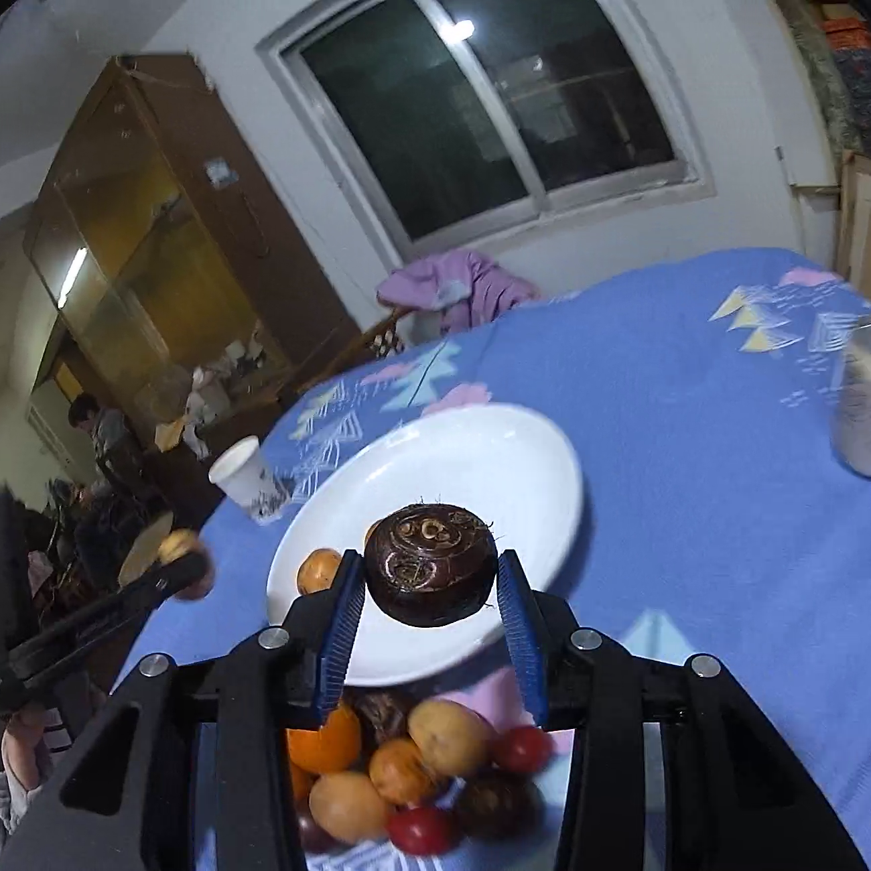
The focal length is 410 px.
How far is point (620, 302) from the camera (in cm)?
45.3
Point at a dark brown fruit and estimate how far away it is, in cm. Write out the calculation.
Position in the image: (431, 557)
Edge pixels: (366, 565), (496, 565)
Size in pixels = 496 - 366 = 130 px
True size ≈ 3.9 cm
Depth = focal length × true size / size in pixels = 410 × 3.9 / 130 = 12.3 cm
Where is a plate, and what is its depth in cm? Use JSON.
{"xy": [505, 463], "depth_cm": 32.4}
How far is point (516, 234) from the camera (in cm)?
119.6
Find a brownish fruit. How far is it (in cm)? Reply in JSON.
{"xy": [315, 575], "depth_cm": 27.9}
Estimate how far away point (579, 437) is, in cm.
32.4
